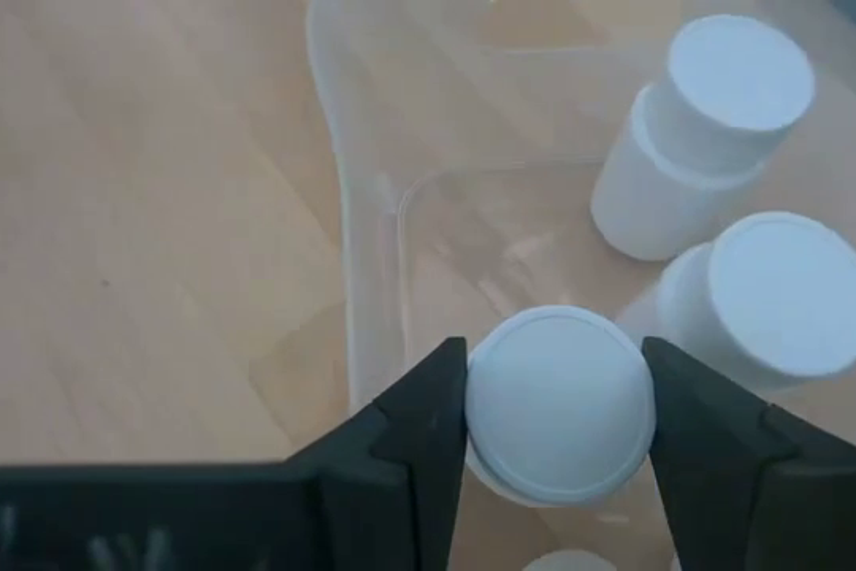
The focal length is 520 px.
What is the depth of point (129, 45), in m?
0.202
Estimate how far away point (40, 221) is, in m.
0.177
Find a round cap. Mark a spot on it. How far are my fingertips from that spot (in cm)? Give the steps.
Where the fingertips would meet: pixel (550, 374), depth: about 10.9 cm
Round cap: pixel (560, 387), depth: about 9.5 cm
Forward = object depth - fingertip depth = 9.5 - 10.9 = -1.4 cm
Right of the fingertips: about 0.1 cm
Down from the fingertips: about 0.0 cm
Straight-line distance = sqrt(forward^2 + right^2 + down^2) = sqrt((-1.4)^2 + 0.1^2 + 0.0^2) = 1.4 cm
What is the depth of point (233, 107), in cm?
19.5
